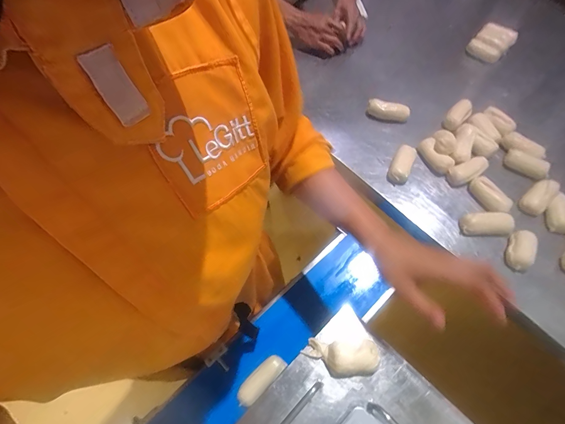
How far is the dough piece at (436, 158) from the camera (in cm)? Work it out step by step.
Opposite edges: (420, 141), (448, 171)
Actual size: about 9.0 cm
Apparent size = sqrt((448 - 420)^2 + (171 - 141)^2) = 41 px
Focal length: about 290 px
Depth = focal length * actual size / apparent size = 290 * 9.0 / 41 = 63.7 cm
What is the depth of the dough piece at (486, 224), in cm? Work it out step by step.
Opposite edges: (458, 224), (514, 223)
Actual size: about 11.1 cm
Apparent size = sqrt((514 - 458)^2 + (224 - 223)^2) = 56 px
Depth = focal length * actual size / apparent size = 290 * 11.1 / 56 = 57.5 cm
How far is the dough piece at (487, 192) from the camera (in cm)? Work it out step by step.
Opposite edges: (472, 179), (507, 212)
Actual size: about 10.0 cm
Apparent size = sqrt((507 - 472)^2 + (212 - 179)^2) = 48 px
Depth = focal length * actual size / apparent size = 290 * 10.0 / 48 = 60.4 cm
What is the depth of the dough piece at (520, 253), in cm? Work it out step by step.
Opposite edges: (520, 230), (520, 272)
Actual size: about 7.9 cm
Apparent size = 272 - 230 = 42 px
Depth = focal length * actual size / apparent size = 290 * 7.9 / 42 = 54.5 cm
